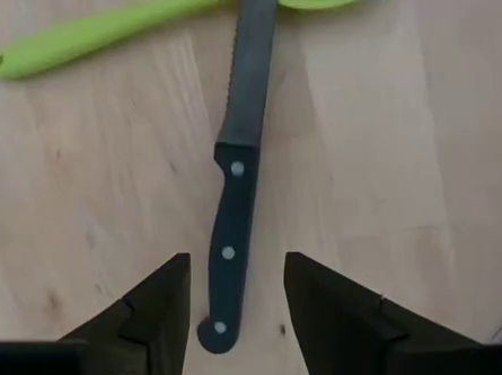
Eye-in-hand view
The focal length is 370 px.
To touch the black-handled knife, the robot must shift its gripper 0.6 cm to the right, 3.0 cm up and 6.3 cm forward.
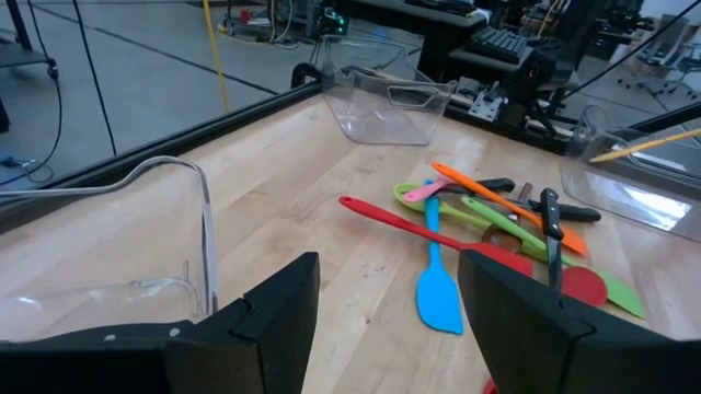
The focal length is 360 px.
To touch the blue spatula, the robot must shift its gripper 6.5 cm to the right, 13.0 cm down and 18.0 cm forward.
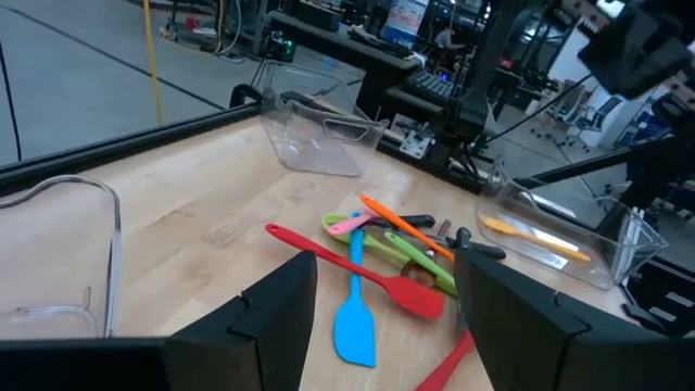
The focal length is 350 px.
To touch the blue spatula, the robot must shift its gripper 0.8 cm to the left, 16.7 cm down and 16.9 cm forward.
